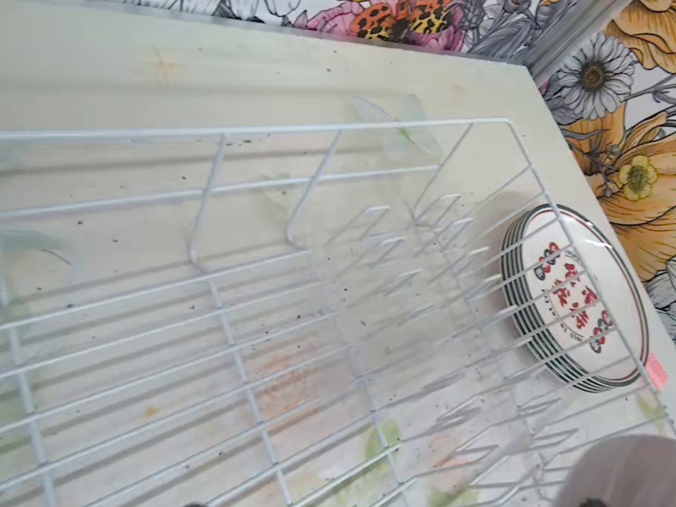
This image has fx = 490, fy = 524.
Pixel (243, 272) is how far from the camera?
About 15.4 in.
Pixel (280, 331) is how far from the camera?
About 14.3 in.
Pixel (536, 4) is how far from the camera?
About 27.1 in.
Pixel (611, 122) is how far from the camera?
About 28.9 in.
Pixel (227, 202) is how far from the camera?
About 16.2 in.
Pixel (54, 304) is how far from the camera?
About 12.8 in.
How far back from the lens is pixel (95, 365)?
About 12.7 in.
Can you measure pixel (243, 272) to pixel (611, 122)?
About 25.4 in.
